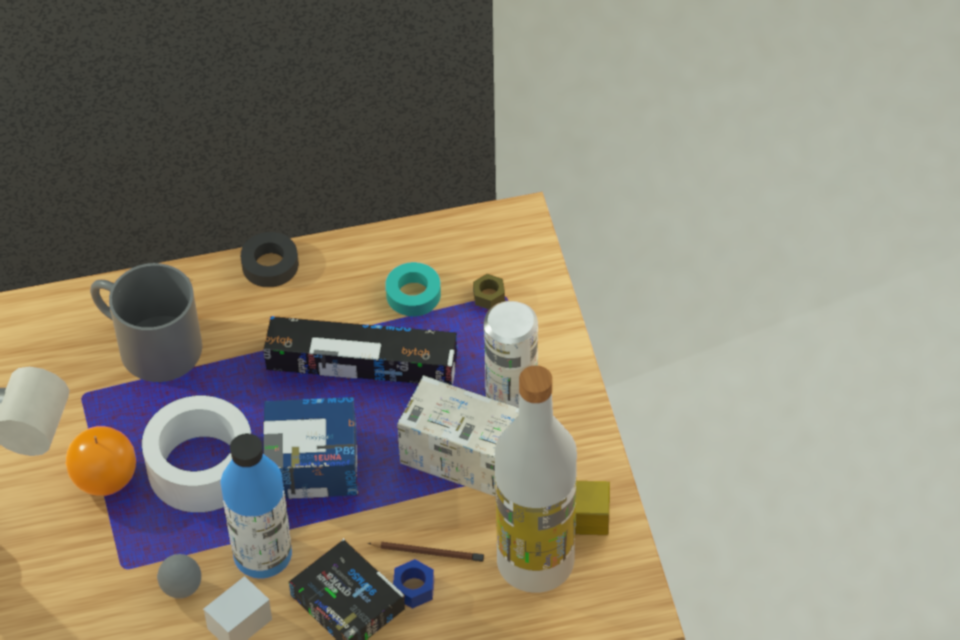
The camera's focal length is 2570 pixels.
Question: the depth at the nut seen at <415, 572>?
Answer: 2.50m.

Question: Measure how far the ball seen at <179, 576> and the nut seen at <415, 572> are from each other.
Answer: 0.23m.

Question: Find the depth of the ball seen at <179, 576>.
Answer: 2.47m.

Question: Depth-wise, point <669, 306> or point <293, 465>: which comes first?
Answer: Point <293, 465>.

